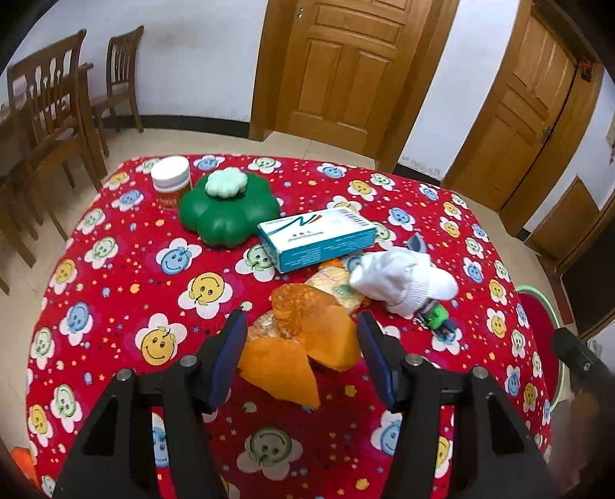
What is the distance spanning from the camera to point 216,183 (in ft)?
0.624

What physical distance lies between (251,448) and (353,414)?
6.9cm

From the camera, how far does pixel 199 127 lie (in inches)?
55.23

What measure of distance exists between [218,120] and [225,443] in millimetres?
1709

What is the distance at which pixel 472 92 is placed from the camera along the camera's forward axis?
0.850 meters

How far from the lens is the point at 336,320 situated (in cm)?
12.1

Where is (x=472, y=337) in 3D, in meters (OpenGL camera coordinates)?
(0.164, -0.082, -0.177)

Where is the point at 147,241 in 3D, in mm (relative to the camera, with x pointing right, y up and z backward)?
(-144, 12, -181)

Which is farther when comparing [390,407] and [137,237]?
[137,237]

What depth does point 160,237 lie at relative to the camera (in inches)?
7.37

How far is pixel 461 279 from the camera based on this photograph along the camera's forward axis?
0.730 ft

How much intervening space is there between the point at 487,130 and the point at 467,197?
63.4cm

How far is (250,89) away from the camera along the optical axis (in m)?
1.169

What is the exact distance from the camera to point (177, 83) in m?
1.130

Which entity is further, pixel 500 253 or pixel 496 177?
pixel 496 177

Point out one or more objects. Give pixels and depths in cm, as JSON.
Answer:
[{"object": "white sock", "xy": [404, 282], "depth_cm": 14.2}, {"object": "crumpled snack wrapper", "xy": [338, 286], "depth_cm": 16.6}, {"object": "red cloth", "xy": [115, 269], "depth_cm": 15.6}, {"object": "green clover-shaped container", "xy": [227, 213], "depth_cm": 18.9}, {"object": "white lid", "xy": [171, 180], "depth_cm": 18.6}, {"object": "small green toy", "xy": [436, 319], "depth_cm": 17.0}]

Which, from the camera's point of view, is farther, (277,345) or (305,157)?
(305,157)

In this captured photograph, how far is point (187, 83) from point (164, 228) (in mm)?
1616
